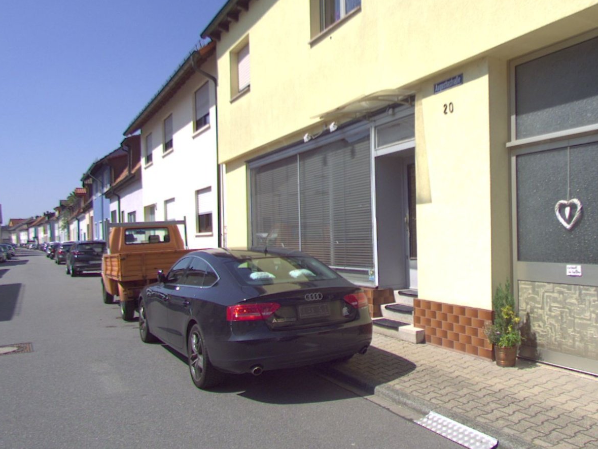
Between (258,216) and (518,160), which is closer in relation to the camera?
(518,160)

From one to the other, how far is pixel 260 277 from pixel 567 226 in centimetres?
323

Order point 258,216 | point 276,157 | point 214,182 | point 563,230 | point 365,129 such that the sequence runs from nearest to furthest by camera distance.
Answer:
point 563,230, point 365,129, point 276,157, point 258,216, point 214,182

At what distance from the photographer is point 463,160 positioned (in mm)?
5749

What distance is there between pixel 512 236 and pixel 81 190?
187 ft

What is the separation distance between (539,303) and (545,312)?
4.6 inches

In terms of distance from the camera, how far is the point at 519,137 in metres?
5.47

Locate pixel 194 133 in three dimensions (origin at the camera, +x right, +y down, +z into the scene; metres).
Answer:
(-3.20, -2.75, 16.35)

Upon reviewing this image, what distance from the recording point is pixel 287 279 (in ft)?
18.5

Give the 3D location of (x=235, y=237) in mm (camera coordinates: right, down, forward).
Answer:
(-1543, 333, 12847)

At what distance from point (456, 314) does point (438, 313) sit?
38cm

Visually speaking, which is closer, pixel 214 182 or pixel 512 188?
pixel 512 188

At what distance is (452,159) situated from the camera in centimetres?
593

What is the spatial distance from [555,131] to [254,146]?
694cm

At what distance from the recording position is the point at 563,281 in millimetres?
4917

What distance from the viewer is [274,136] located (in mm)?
10272

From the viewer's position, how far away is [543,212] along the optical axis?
535 cm

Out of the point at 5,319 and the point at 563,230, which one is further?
the point at 5,319

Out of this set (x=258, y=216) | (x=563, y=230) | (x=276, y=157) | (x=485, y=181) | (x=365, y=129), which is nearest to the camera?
(x=563, y=230)

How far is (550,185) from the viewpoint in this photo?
546cm

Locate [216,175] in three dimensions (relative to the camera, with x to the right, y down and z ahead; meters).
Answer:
(-2.17, -1.28, 14.07)

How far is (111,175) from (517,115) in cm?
3041

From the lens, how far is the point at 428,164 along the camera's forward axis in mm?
6302
